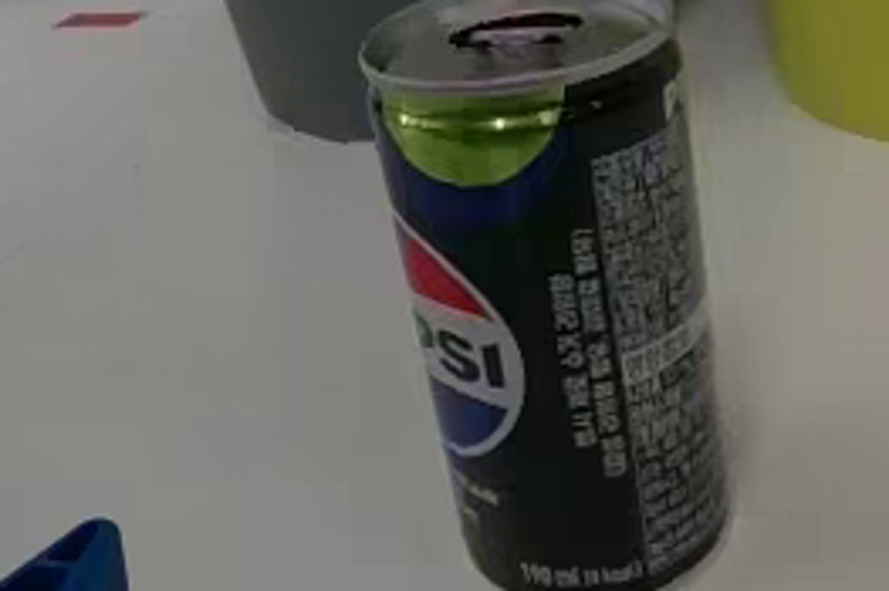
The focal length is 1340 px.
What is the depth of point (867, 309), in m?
0.32
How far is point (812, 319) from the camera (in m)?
0.32
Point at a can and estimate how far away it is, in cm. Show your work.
Pixel: (542, 194)
Edge pixels: (412, 313), (700, 272)
Size in pixels = sqrt((700 - 412)^2 + (313 - 272)^2) = 291 px
Actual size: about 4.8 cm
Distance = focal length * actual size / size in pixels = 1340 * 4.8 / 291 = 22.1 cm
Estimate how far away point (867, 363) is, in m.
0.30
